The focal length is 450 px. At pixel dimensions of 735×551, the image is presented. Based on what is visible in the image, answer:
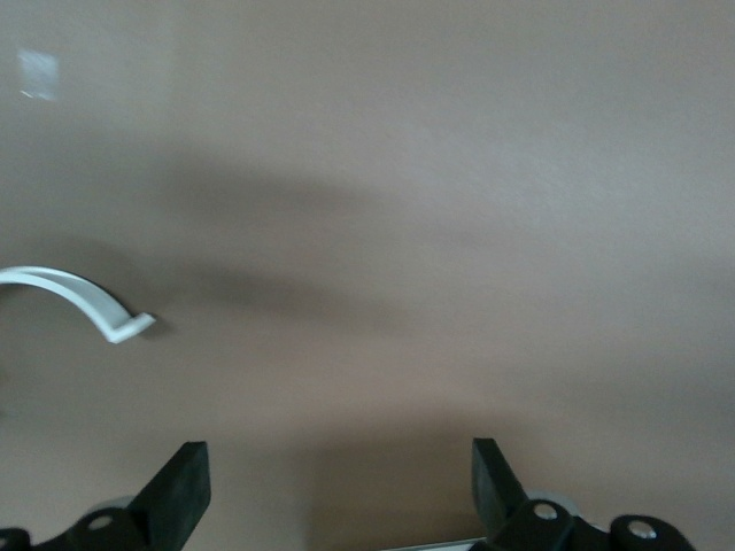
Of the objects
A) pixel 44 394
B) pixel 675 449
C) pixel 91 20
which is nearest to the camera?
pixel 91 20

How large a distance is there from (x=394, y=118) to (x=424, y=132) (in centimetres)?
2.4

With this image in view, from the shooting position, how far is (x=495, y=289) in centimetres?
35.9

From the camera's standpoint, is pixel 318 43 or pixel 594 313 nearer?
pixel 318 43

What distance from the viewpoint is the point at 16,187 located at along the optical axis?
0.332 meters

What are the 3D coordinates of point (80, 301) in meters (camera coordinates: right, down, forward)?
(-0.217, 0.016, 0.330)

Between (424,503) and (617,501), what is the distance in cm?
18.0

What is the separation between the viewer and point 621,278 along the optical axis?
0.359 m

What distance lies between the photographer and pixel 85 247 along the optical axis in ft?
1.127

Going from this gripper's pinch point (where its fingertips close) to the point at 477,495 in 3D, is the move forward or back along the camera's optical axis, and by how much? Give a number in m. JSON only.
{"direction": "back", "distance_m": 0.020}

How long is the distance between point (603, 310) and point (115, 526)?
36.5 cm

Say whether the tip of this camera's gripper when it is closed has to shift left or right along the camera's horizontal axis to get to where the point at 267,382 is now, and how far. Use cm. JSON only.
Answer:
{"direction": "left", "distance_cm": 7.7}

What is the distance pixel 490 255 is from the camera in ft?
1.156

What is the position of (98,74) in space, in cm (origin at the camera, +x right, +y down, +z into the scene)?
(-19.4, -14.7, 31.4)

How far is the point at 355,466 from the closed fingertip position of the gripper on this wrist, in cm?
25.4

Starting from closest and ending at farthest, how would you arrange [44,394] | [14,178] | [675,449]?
[14,178]
[44,394]
[675,449]

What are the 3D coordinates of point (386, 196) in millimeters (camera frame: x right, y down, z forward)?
(12, -64, 339)

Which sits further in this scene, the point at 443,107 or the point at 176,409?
the point at 176,409

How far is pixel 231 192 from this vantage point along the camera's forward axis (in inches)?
13.22

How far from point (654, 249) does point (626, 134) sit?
9.4 centimetres

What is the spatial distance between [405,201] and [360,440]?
210mm

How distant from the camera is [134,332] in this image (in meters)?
0.345

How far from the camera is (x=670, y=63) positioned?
1.054 feet

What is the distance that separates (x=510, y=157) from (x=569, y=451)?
0.264m

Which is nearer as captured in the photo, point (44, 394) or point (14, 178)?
point (14, 178)

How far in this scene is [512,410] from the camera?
0.386 meters

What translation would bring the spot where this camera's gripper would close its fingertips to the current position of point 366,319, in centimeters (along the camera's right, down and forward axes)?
(0.7, -3.0, 19.9)
